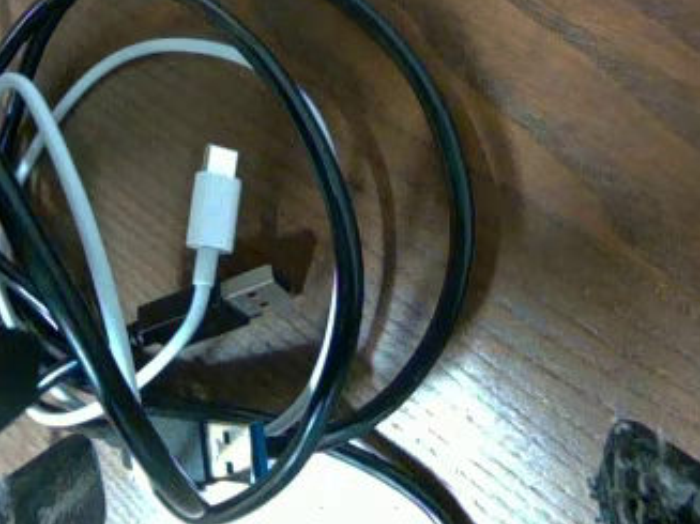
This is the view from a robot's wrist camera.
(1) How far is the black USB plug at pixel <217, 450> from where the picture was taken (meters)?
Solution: 0.153 m
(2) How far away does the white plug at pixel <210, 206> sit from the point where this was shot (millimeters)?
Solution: 148 mm
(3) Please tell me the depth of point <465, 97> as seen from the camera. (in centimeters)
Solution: 14.1 cm
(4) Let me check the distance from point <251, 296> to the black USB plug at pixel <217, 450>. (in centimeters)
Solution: 3.5 cm
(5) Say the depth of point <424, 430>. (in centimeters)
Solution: 14.7 cm
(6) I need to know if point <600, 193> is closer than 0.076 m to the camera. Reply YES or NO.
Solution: NO
